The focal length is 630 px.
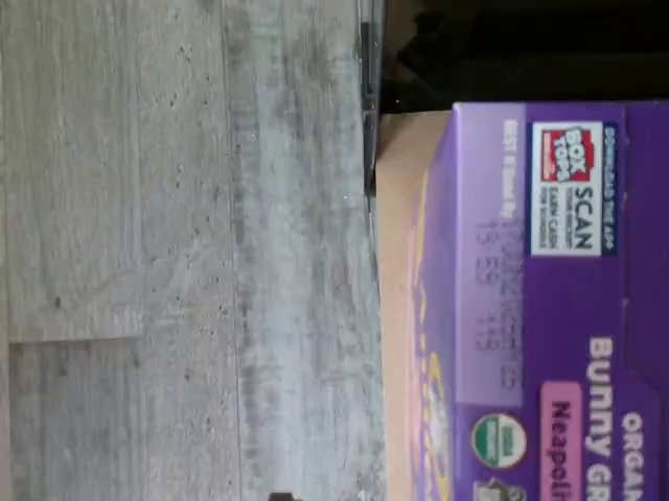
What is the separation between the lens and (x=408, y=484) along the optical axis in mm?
315

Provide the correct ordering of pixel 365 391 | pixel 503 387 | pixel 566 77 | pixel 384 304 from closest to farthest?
1. pixel 503 387
2. pixel 566 77
3. pixel 384 304
4. pixel 365 391

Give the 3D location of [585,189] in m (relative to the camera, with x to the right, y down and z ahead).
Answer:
(0.045, -0.013, 0.117)

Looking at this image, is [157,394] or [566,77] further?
[157,394]

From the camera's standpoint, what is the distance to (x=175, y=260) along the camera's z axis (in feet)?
1.304

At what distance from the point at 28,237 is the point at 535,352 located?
1.211 ft

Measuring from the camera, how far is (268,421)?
39.1 cm

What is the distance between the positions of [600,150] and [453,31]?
0.464ft

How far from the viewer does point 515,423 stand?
0.116 m

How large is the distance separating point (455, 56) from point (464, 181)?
156 mm

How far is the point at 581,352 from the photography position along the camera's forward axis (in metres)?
0.116

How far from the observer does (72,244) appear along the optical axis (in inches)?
15.71

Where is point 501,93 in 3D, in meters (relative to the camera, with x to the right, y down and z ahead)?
(0.068, -0.073, 0.275)

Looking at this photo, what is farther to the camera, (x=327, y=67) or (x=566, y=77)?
(x=327, y=67)

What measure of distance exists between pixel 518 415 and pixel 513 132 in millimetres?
53

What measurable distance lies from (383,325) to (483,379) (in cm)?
20.8

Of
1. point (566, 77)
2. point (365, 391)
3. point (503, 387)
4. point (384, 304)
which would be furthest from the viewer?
point (365, 391)

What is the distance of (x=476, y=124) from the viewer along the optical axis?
0.120 m

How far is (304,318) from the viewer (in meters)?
0.394

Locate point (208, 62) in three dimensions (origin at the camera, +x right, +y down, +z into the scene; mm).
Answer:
(-86, -127, 404)

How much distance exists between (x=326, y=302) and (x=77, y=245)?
0.527ft

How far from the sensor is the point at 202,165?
40.0cm
